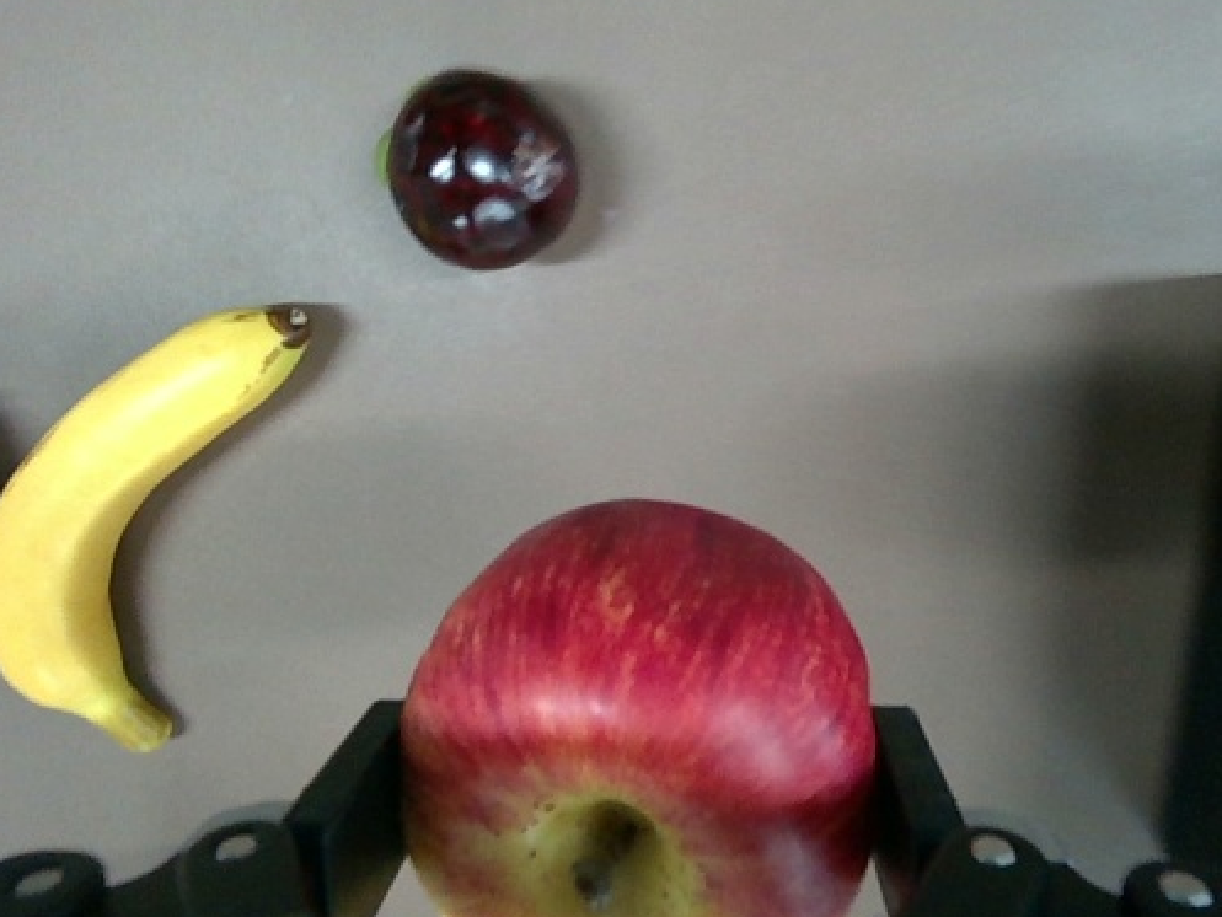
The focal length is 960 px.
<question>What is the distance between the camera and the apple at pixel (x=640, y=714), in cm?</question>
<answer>The apple at pixel (x=640, y=714) sits about 11.8 cm away.</answer>
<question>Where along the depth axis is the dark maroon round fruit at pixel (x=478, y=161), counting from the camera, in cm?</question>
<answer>Maybe 28.2 cm.</answer>
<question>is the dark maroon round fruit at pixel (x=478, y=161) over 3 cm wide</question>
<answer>yes</answer>
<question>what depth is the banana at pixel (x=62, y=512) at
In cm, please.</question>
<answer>33.0 cm.</answer>
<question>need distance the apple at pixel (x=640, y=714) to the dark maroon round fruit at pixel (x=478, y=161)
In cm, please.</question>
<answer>20.7 cm or so.</answer>
